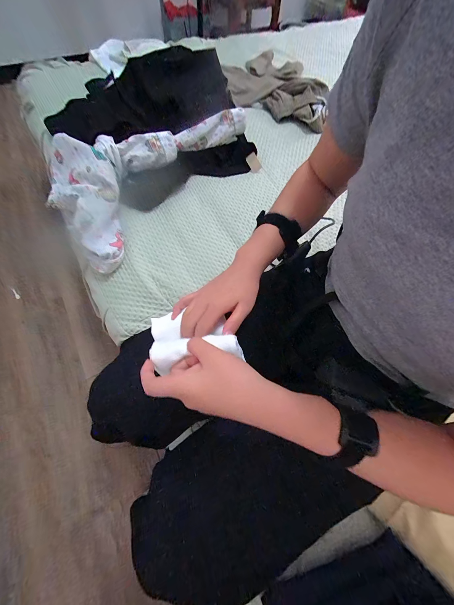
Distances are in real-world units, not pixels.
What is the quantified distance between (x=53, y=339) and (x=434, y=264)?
1.16m

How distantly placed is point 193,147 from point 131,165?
0.592 ft

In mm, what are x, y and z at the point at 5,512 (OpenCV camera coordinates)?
(-654, 620, 681)

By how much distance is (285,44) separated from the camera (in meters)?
1.09

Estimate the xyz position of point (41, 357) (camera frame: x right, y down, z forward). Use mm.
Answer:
(-707, 210, 877)

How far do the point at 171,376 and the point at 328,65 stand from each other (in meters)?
1.55

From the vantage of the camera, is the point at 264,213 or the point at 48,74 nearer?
the point at 264,213

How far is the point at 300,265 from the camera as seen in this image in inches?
15.35

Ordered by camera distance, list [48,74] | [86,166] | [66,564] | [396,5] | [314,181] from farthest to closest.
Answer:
[48,74], [66,564], [86,166], [314,181], [396,5]

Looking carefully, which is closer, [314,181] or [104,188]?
[314,181]

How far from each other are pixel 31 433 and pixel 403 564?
1.05 m

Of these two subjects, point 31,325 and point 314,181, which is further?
point 31,325

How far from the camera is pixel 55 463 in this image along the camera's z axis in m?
0.75

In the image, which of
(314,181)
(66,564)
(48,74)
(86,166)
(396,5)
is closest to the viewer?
(396,5)

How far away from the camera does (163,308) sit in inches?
19.74

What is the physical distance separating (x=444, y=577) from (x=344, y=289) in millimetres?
407

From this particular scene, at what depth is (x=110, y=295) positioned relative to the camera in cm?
50.9

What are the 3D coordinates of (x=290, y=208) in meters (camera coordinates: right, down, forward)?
(0.103, -0.154, 0.377)

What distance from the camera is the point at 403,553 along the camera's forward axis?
337 mm

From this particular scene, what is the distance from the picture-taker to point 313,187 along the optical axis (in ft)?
1.23

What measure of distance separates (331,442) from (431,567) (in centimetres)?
32.0

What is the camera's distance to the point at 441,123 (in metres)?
0.15

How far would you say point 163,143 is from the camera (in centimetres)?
59.8
